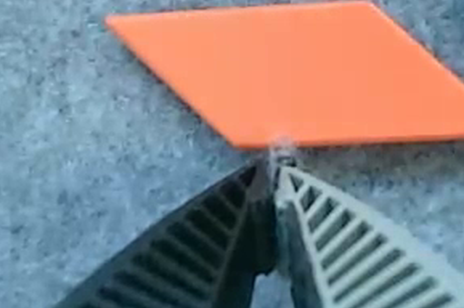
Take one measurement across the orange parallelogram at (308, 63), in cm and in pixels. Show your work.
Physical size ~ 2.5 cm
Opposite edges: (306, 3), (312, 146)
Size in pixels = sqrt((312 - 306)**2 + (146 - 3)**2) = 143 px
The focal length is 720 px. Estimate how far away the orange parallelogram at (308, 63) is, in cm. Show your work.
Depth = focal length * physical size / size in pixels = 720 * 2.5 / 143 = 12.6 cm
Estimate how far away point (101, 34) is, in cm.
13.9
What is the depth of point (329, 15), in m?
0.13
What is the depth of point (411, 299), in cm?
8.9
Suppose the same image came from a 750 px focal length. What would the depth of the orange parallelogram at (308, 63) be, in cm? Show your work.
Depth = focal length * physical size / size in pixels = 750 * 2.5 / 143 = 13.1 cm
